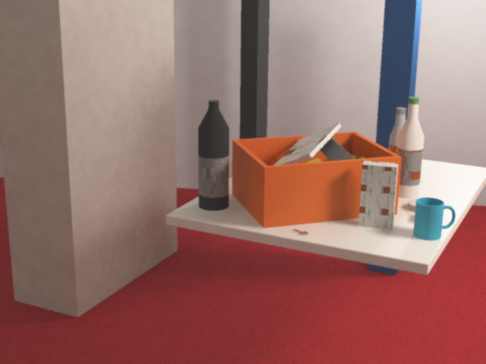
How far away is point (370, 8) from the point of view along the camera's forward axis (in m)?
4.374

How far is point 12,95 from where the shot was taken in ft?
9.998

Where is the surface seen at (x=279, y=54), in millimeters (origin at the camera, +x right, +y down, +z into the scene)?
(210, -743, 4528)

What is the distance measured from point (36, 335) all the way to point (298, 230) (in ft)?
4.814

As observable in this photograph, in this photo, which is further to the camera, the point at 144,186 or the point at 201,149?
the point at 144,186

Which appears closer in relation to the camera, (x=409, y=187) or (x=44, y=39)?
(x=409, y=187)

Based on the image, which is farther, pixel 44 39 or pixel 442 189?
pixel 44 39

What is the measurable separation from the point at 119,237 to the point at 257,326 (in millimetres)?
735

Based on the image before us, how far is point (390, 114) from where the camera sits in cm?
345.1

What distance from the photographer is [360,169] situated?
2133 millimetres

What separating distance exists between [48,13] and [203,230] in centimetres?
120.3

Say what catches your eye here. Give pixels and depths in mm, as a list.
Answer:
- mug [430, 218]: 2007 mm
- bottle [213, 160]: 2178 mm

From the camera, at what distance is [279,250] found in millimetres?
3927

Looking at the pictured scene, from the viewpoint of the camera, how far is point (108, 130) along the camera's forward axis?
322.1cm

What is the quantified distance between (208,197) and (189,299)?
127.3 centimetres

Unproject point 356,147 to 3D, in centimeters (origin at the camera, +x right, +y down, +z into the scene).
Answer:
(35.0, -10.6, 240.2)

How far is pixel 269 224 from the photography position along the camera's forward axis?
2099mm

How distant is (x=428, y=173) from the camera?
2.599 m
